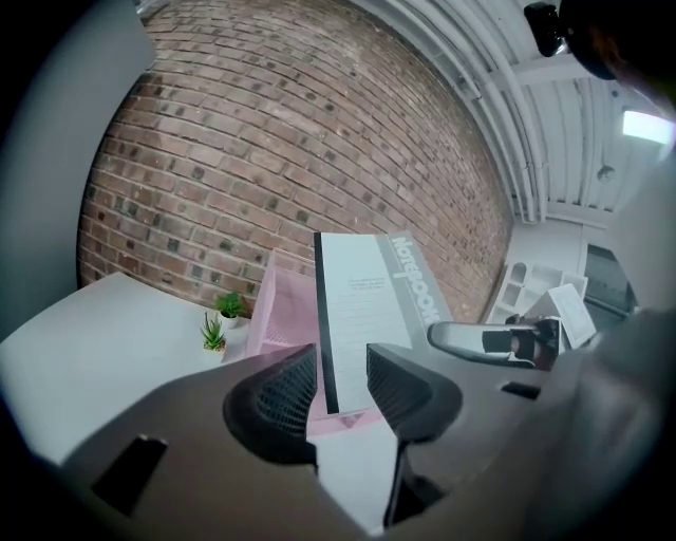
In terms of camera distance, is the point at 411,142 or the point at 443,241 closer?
the point at 411,142

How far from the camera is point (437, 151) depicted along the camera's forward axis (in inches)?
25.55

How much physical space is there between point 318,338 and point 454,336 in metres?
0.14

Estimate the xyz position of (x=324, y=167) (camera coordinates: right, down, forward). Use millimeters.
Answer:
(-48, -339, 479)

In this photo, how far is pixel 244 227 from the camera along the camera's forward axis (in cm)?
43.5

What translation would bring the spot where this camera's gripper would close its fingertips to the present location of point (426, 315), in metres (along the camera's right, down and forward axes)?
(0.079, -0.006, 0.035)

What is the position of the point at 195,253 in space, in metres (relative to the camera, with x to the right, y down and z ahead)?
(-0.439, -0.048, 0.390)

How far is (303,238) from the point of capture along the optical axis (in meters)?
0.52

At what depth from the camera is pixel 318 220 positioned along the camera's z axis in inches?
20.57

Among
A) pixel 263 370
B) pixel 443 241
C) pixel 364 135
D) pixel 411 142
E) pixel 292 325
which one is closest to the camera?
pixel 263 370

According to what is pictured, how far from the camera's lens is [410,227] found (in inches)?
27.39

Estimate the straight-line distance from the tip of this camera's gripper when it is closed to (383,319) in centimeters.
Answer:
4.5

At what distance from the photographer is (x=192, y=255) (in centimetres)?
38.7

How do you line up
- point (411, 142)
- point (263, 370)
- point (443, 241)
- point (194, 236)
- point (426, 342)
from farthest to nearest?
1. point (443, 241)
2. point (411, 142)
3. point (194, 236)
4. point (426, 342)
5. point (263, 370)

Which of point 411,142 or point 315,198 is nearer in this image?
point 315,198

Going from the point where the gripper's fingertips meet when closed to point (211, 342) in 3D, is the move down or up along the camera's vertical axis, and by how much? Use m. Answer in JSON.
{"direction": "down", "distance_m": 0.103}

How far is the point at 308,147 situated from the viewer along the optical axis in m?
0.44

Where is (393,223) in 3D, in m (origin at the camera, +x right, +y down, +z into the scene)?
(0.233, -0.195, 0.650)

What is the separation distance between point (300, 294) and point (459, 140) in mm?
1281

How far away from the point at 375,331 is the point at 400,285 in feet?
0.19

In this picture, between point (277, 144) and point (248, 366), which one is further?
point (277, 144)

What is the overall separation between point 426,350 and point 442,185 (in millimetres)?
923

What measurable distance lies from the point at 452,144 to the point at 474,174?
0.34 meters

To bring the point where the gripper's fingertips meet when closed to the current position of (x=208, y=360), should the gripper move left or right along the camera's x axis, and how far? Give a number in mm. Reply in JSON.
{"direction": "left", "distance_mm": 297}

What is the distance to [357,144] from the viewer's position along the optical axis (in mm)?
495

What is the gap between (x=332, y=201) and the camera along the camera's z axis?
0.52 meters

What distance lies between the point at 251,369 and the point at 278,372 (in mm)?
13
